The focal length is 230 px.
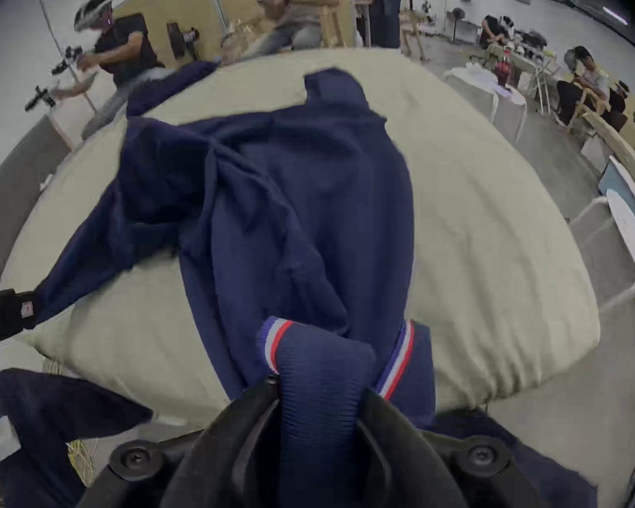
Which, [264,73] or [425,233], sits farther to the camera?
[264,73]

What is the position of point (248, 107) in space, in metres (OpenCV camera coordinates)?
(-0.135, -0.301, 0.395)

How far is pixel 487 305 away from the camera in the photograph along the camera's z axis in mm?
164

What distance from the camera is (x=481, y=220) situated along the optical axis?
0.205 m

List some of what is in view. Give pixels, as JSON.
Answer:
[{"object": "striped collar", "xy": [323, 362]}]

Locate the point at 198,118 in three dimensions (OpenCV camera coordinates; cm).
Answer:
(-26.3, -31.2, 41.7)

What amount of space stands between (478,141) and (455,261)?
0.251m

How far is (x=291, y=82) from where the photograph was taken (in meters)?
0.453

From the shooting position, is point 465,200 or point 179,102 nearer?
point 465,200

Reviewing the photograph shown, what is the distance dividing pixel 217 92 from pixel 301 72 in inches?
9.50

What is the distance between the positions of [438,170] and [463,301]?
164 millimetres

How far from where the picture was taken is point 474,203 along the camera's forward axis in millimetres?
217

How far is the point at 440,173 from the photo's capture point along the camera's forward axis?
0.244m

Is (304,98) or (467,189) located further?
(304,98)

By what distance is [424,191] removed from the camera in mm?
230

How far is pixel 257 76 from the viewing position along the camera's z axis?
21.04 inches

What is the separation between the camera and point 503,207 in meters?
0.212

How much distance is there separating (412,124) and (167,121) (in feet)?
1.912
